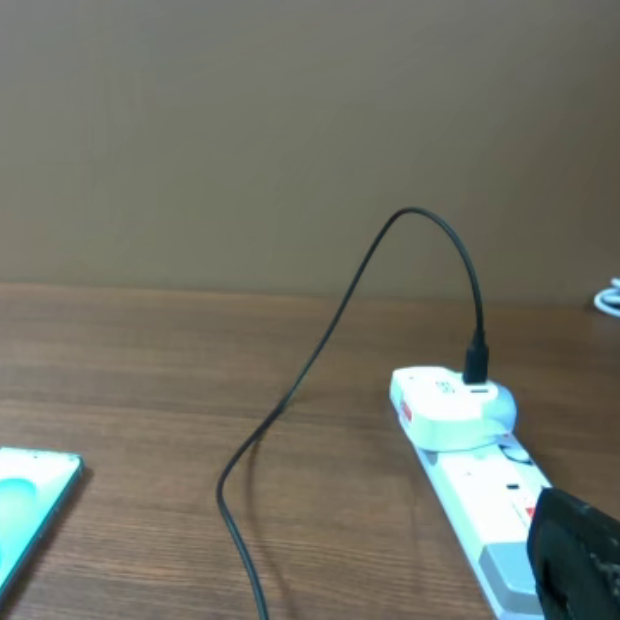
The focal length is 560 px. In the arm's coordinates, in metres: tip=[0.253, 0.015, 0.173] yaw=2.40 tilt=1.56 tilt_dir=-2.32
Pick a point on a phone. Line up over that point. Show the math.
Phone: pixel (31, 476)
Going straight down, the gripper lands: below the picture
Gap right in the picture ≈ -0.146 m
Gap up in the picture ≈ 0.205 m
Picture right, in the arm's axes = (cos(yaw), sin(yaw)) = (cos(2.40), sin(2.40)) = (-0.737, 0.675)
Picture up, in the arm's axes = (-sin(yaw), cos(yaw)) = (-0.675, -0.737)
Move = gap right × picture right + gap up × picture up = -0.146 × (-0.737, 0.675) + 0.205 × (-0.675, -0.737) = (-0.031, -0.250) m
New position = tip + move = (0.253, 0.015) + (-0.031, -0.250) = (0.222, -0.235) m
Distance to move = √((-0.031)² + (-0.250)²) = 0.252 m
Lined up before moving (within 0.02 m)? 0.252 ≥ 0.02, so no
